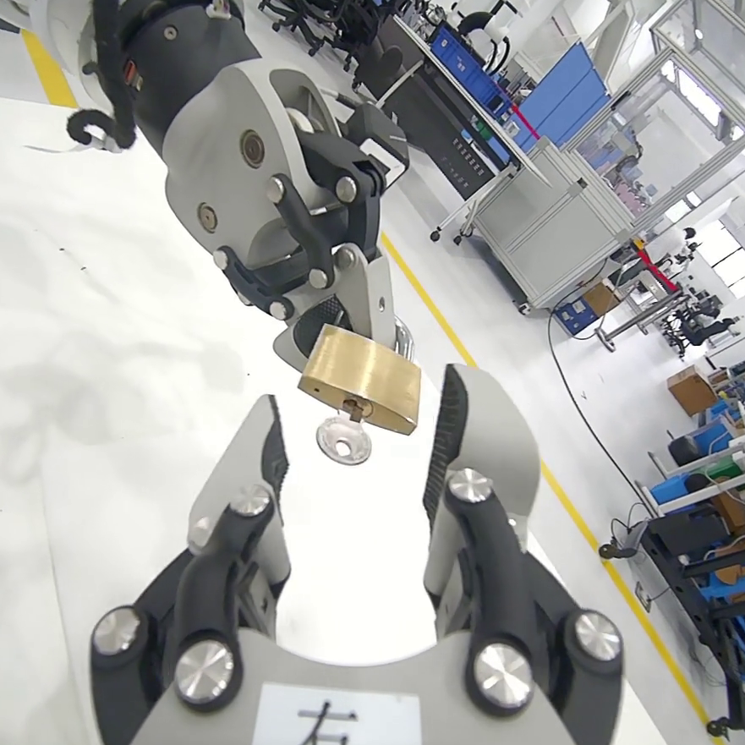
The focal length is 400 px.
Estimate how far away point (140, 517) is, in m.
0.27
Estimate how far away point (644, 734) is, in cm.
42.2
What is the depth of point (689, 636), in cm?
203.5
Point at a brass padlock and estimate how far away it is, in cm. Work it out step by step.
Location: (359, 382)
Edges: (309, 355), (418, 405)
Size in the image = √((418 - 309)² + (405 - 355)²) = 120 px
Real size ≈ 4.6 cm
Depth = focal length × real size / size in the image = 400 × 4.6 / 120 = 15.3 cm
